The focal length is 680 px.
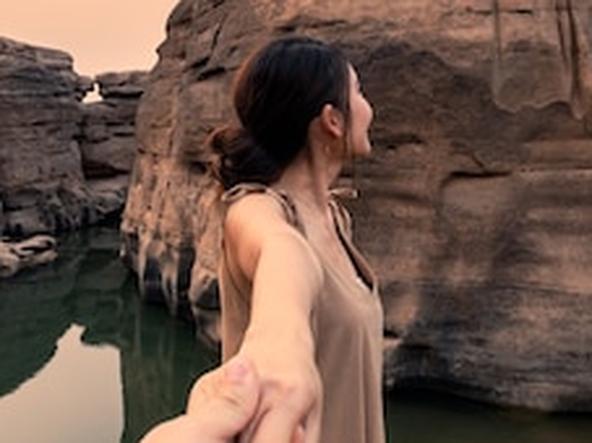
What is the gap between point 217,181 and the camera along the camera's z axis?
176cm

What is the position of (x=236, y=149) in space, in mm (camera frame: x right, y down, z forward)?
(-139, -178, 1618)

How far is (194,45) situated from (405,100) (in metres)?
4.15

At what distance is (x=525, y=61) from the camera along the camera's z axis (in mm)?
6382

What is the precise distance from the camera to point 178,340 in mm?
9673

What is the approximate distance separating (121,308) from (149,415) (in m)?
4.78

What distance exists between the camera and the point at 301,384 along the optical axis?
38.2 inches

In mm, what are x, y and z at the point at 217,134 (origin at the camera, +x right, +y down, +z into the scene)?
(-191, -225, 1685)

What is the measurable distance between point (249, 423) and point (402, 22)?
21.0 ft

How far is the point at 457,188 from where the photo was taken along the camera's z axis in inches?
270

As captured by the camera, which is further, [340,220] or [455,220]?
[455,220]

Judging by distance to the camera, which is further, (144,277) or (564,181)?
(144,277)

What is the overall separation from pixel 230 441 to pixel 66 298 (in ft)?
41.8

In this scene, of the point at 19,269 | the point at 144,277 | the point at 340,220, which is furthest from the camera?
the point at 19,269

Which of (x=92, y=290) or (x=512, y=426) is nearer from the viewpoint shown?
(x=512, y=426)

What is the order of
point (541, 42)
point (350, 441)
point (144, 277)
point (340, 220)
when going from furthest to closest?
point (144, 277)
point (541, 42)
point (340, 220)
point (350, 441)

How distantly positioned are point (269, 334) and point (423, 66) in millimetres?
5969

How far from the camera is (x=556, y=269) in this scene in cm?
657

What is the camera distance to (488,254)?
22.3 feet

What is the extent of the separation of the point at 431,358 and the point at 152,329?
4841 mm

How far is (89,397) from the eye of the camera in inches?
322

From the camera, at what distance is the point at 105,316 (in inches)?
456

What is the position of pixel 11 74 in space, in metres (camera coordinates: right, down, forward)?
(-7.96, -4.24, 19.13)
